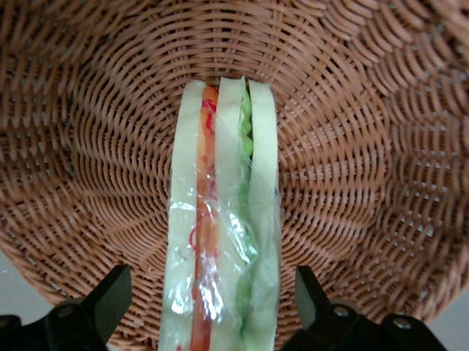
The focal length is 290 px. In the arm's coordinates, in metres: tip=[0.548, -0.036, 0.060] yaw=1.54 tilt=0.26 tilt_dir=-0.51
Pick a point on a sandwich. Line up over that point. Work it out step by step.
Sandwich: pixel (220, 219)
Where the gripper would land: (226, 227)
Gap right in the image ≈ 0.008 m, ignoring height (the point only appears left of the landing spot because of the viewpoint)
Gap up in the image ≈ 0.049 m
Image right, in the arm's axes = (cos(yaw), sin(yaw)) = (cos(1.54), sin(1.54)) = (0.031, 1.000)
Image up, in the arm's axes = (-sin(yaw), cos(yaw)) = (-1.000, 0.031)
Move = gap right × image right + gap up × image up = 0.008 × (0.031, 1.000) + 0.049 × (-1.000, 0.031) = (-0.049, 0.010) m
Goal = tip + move = (0.548, -0.036) + (-0.049, 0.010) = (0.499, -0.026) m
Distance to move = √((-0.049)² + 0.010²) = 0.050 m
Already lined up (within 0.02 m)? 0.050 ≥ 0.02, so no
